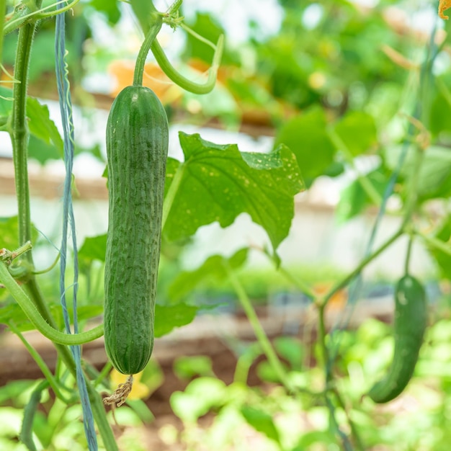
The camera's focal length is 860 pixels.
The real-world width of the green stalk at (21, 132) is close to nine millimetres.
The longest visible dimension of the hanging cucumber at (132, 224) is one hundred fifty-three millimetres.
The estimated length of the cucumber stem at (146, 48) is forty millimetres.
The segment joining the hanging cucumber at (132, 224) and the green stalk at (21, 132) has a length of one hundred millimetres.
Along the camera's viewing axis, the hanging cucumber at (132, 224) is four hundred fifty-two millimetres out.
